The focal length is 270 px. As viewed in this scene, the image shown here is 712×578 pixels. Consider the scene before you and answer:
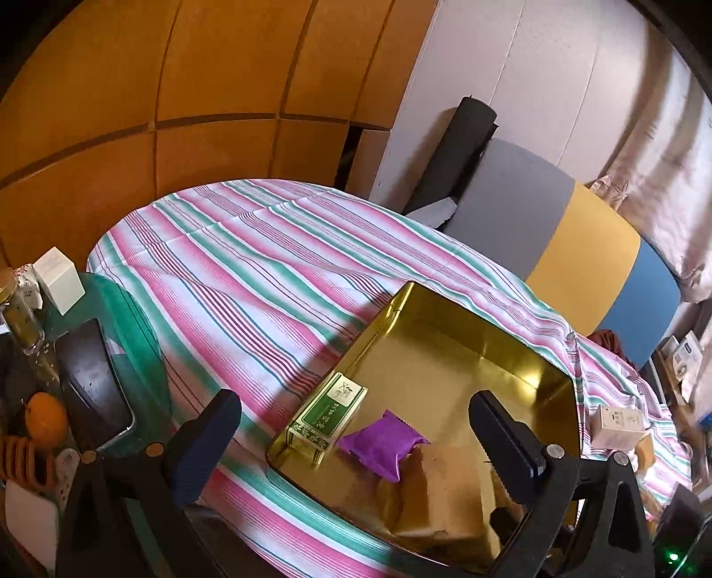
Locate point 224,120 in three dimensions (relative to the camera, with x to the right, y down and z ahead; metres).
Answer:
(-0.309, -0.456, 0.480)

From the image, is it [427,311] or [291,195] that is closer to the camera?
[427,311]

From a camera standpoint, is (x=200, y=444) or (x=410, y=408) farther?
(x=410, y=408)

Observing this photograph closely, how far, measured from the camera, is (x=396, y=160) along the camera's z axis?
48.23 inches

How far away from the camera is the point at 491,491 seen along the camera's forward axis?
7.76 inches

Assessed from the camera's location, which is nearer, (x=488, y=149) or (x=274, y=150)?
(x=274, y=150)

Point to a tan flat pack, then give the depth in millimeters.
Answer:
[449, 493], 142 millimeters

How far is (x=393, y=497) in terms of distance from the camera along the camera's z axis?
0.178 m

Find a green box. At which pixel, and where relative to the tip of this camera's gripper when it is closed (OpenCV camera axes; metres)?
(329, 411), offset (-0.018, 0.041, 0.065)

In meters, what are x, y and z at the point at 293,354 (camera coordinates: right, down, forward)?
(-0.059, 0.042, 0.261)

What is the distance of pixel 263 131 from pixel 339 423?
2.451ft

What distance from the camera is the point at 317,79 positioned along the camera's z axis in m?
0.600

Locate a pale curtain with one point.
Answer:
(667, 133)

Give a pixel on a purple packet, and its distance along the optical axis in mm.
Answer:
[382,444], 177 mm

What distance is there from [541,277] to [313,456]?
99.3 cm

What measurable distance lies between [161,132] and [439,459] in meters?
0.690

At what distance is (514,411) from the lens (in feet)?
0.908

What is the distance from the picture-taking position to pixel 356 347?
24.6 centimetres

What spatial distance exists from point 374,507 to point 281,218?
0.456 metres

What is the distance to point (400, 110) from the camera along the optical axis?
3.485ft

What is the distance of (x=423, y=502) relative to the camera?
0.139 m
